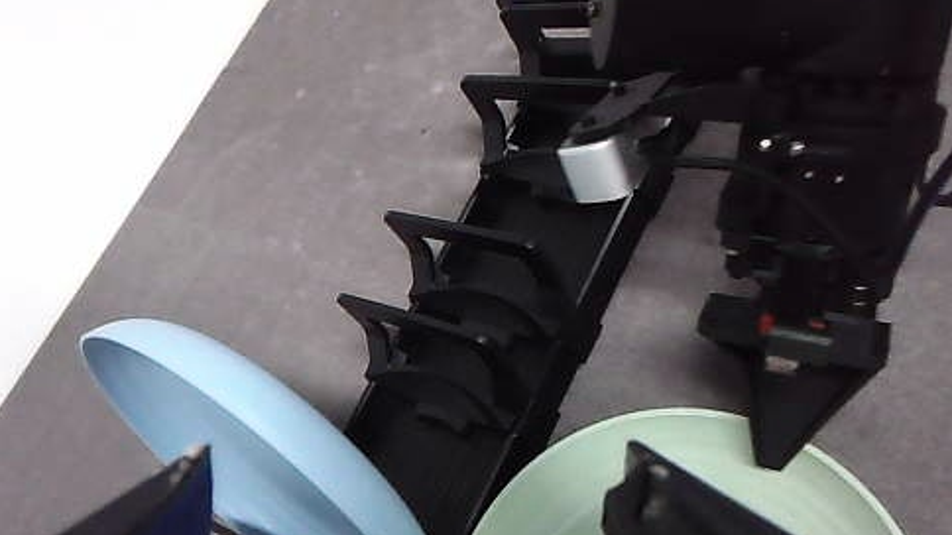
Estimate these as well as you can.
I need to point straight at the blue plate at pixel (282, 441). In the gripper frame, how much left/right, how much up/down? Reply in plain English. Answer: It's 48 mm to the left and 88 mm down.
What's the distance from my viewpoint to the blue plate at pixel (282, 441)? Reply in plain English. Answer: I'd say 315 mm.
